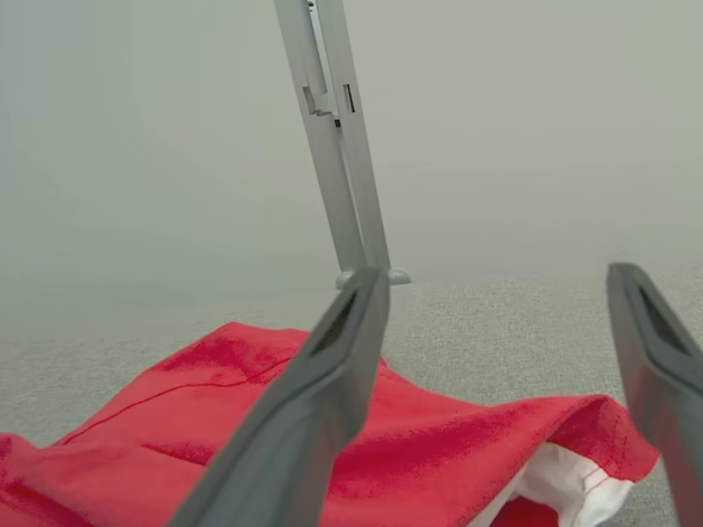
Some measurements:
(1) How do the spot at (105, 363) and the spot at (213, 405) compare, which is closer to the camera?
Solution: The spot at (213, 405).
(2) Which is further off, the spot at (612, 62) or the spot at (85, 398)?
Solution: The spot at (612, 62).
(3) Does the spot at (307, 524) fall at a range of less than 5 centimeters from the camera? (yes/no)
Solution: No.
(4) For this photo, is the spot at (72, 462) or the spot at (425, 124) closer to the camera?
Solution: The spot at (72, 462).
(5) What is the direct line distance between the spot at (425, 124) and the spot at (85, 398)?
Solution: ~47.5 centimeters.
